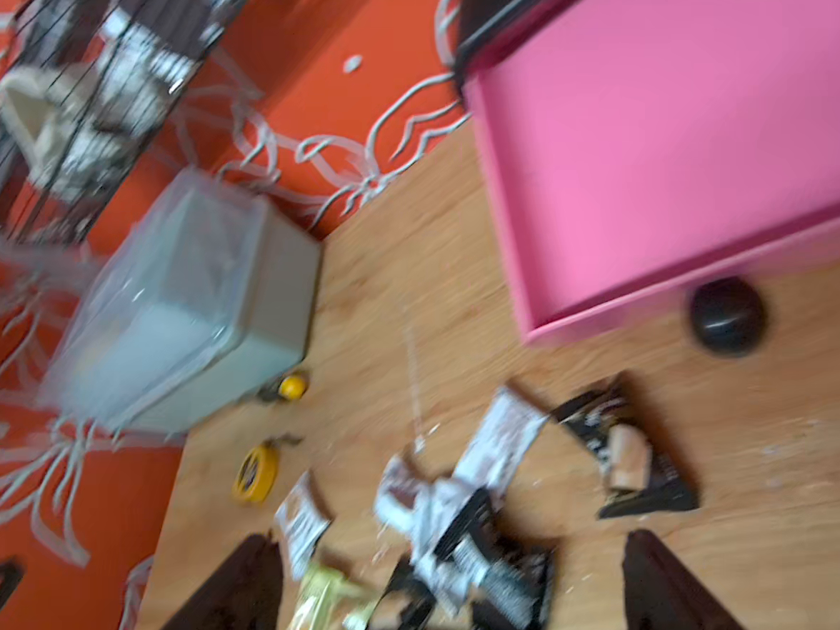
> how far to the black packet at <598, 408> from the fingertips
8.6 inches.
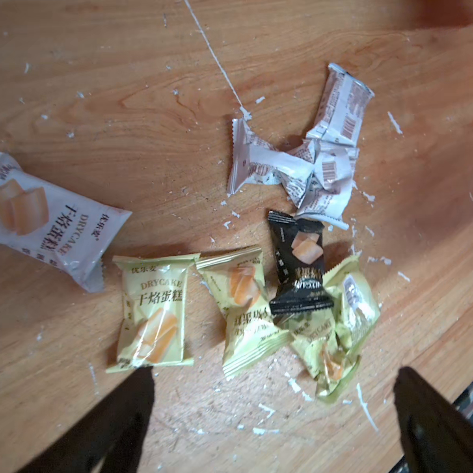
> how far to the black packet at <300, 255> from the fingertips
4.7 inches.
